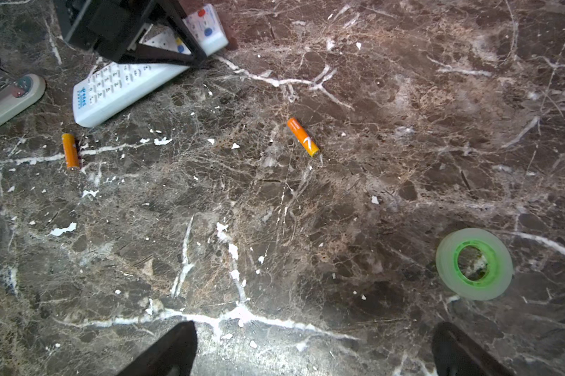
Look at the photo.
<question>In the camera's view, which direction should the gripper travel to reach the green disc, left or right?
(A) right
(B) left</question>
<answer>A</answer>
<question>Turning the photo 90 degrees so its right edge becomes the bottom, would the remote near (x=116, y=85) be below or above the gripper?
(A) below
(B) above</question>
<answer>B</answer>
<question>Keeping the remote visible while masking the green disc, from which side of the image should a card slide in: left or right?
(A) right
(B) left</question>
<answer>A</answer>
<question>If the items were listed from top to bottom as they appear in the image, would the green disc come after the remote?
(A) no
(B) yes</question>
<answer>B</answer>
